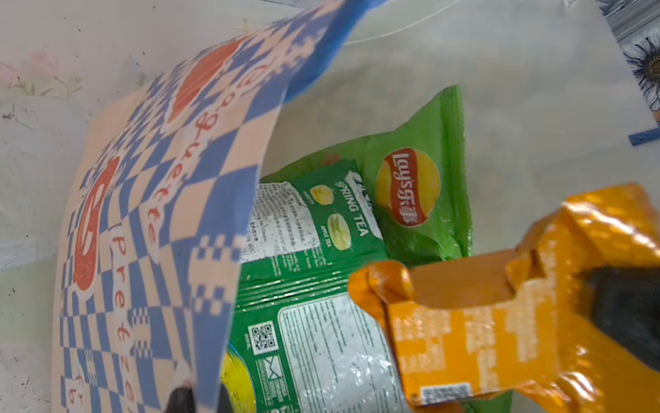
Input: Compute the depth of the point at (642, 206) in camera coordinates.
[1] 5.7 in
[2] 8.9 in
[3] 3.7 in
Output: [1] 5.7 in
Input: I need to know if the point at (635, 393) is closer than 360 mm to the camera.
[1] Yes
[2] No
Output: [1] Yes
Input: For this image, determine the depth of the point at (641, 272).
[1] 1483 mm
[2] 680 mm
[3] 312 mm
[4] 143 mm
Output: [4] 143 mm
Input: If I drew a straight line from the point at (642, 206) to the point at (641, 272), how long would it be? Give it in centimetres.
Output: 1.6 cm
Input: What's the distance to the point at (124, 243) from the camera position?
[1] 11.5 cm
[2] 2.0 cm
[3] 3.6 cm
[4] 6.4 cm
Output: [1] 11.5 cm
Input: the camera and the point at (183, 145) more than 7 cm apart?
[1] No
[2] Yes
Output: [2] Yes
